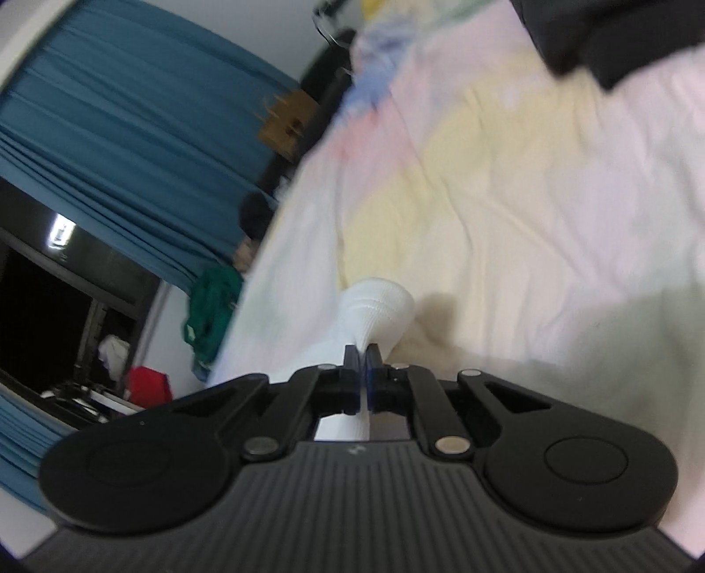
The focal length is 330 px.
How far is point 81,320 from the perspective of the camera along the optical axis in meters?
1.413

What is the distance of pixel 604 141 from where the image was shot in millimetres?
156

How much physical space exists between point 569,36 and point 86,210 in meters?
1.735

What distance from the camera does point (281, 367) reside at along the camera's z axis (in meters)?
0.345

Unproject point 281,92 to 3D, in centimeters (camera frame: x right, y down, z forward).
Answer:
(-40.2, -96.4, 148.5)

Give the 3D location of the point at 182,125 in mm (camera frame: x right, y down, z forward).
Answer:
(-847, -732, 1295)

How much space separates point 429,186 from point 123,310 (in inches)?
71.76

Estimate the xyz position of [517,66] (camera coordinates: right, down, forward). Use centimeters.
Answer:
(15.6, -20.7, 24.6)

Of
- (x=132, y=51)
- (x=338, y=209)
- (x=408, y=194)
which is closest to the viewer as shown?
(x=408, y=194)

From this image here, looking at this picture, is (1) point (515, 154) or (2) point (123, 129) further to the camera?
(2) point (123, 129)

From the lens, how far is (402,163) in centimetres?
33.5

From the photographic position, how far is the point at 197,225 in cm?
140.8

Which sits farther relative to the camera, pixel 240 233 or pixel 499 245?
pixel 240 233

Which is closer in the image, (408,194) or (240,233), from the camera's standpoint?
(408,194)

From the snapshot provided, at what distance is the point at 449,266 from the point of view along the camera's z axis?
0.229 m

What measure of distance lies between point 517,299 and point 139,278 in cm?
185.3

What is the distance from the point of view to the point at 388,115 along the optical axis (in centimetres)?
41.7

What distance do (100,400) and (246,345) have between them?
0.945 m

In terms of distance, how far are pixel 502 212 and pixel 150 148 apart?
160.6 centimetres

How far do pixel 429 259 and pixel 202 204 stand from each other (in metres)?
1.445

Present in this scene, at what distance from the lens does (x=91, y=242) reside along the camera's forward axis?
135.5 cm

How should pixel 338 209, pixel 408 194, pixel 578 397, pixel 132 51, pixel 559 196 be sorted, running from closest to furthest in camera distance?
pixel 578 397, pixel 559 196, pixel 408 194, pixel 338 209, pixel 132 51

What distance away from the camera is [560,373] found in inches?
5.38
